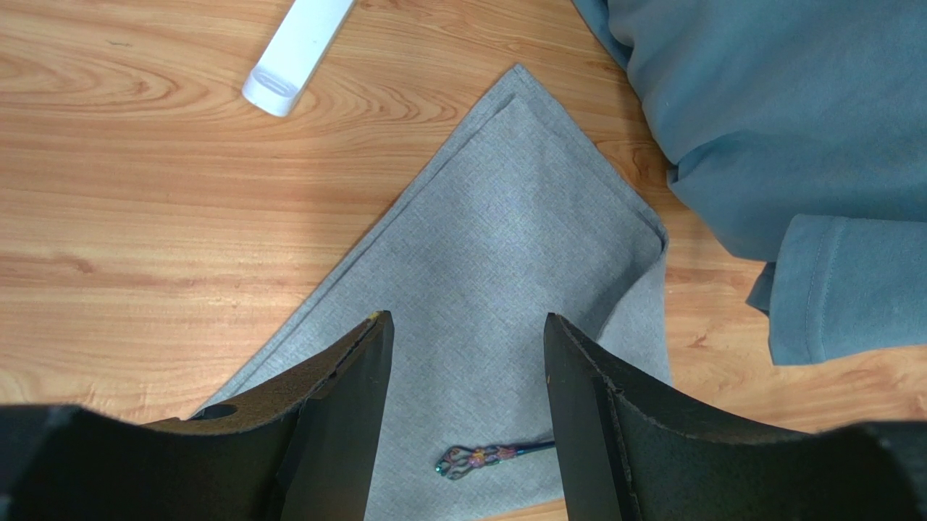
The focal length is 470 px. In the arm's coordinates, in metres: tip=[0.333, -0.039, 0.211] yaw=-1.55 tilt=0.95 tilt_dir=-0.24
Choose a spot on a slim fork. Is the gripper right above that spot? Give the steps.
Slim fork: pixel (492, 456)
Spot straight below the gripper: (377, 298)
Offset right in the image ≈ 0.092 m
Offset up in the image ≈ -0.126 m
Image right, in the arm's axes = (cos(yaw), sin(yaw)) = (cos(-1.55), sin(-1.55)) = (0.021, -1.000)
Image up, in the arm's axes = (-sin(yaw), cos(yaw)) = (1.000, 0.021)
Move = offset right · image right + offset up · image up = 0.092 · (0.021, -1.000) + (-0.126) · (1.000, 0.021) = (-0.124, -0.095) m
New position = tip + move = (0.333, -0.039) + (-0.124, -0.095) = (0.209, -0.134) m
Length of the move = √((-0.124)² + (-0.095)²) = 0.156 m
Lined up (within 0.02 m)? 0.156 ≥ 0.02, so no
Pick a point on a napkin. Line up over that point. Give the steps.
Napkin: pixel (511, 250)
Spot straight below the gripper: (377, 298)
Offset right in the image ≈ 0.106 m
Offset up in the image ≈ 0.038 m
Image right, in the arm's axes = (cos(yaw), sin(yaw)) = (cos(-1.55), sin(-1.55)) = (0.021, -1.000)
Image up, in the arm's axes = (-sin(yaw), cos(yaw)) = (1.000, 0.021)
Move = offset right · image right + offset up · image up = 0.106 · (0.021, -1.000) + 0.038 · (1.000, 0.021) = (0.040, -0.105) m
New position = tip + move = (0.333, -0.039) + (0.040, -0.105) = (0.373, -0.144) m
Length of the move = √(0.040² + (-0.105)²) = 0.112 m
Already lined up (within 0.02 m)? 0.112 ≥ 0.02, so no
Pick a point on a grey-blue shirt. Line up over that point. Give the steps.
Grey-blue shirt: pixel (783, 130)
Spot straight below the gripper: (377, 298)
Offset right in the image ≈ 0.204 m
Offset up in the image ≈ 0.099 m
Image right, in the arm's axes = (cos(yaw), sin(yaw)) = (cos(-1.55), sin(-1.55)) = (0.021, -1.000)
Image up, in the arm's axes = (-sin(yaw), cos(yaw)) = (1.000, 0.021)
Move = offset right · image right + offset up · image up = 0.204 · (0.021, -1.000) + 0.099 · (1.000, 0.021) = (0.103, -0.202) m
New position = tip + move = (0.333, -0.039) + (0.103, -0.202) = (0.436, -0.241) m
Length of the move = √(0.103² + (-0.202)²) = 0.227 m
Already lined up (within 0.02 m)? 0.227 ≥ 0.02, so no
